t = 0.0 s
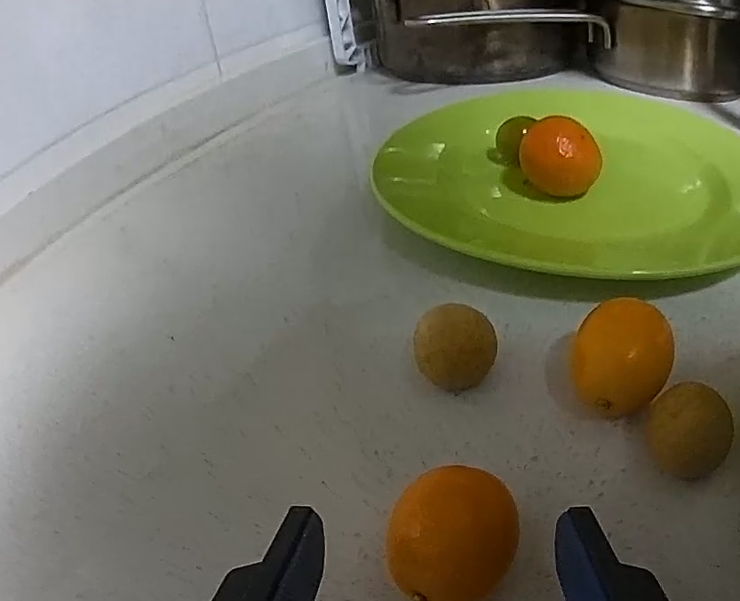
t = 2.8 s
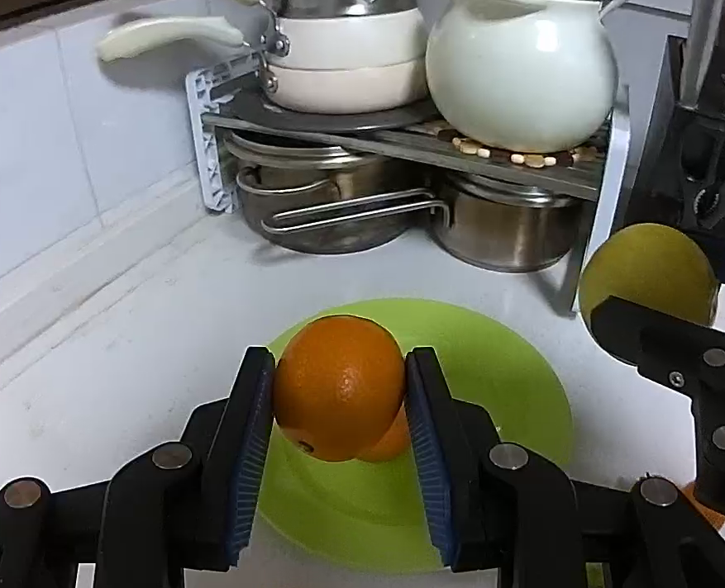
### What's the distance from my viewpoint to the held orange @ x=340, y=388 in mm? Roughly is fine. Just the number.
109

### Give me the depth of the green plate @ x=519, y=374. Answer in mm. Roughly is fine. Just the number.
349

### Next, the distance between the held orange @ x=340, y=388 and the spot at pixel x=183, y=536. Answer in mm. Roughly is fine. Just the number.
52

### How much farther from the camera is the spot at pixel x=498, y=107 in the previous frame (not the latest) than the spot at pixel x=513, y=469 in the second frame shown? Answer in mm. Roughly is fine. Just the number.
268

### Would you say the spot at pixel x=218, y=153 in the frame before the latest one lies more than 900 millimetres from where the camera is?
no

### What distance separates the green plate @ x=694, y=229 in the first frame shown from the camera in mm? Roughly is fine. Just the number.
216

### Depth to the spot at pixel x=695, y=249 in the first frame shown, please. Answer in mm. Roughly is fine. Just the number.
196

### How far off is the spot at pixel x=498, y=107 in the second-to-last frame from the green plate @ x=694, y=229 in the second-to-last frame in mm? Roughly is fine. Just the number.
169

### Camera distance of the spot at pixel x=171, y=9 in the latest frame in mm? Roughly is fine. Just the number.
415

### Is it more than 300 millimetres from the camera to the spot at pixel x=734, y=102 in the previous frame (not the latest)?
yes

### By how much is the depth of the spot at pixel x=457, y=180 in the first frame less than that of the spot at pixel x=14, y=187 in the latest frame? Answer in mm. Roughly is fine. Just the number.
66

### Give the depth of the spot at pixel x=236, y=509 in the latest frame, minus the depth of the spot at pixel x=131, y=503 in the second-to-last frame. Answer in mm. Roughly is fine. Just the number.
-94

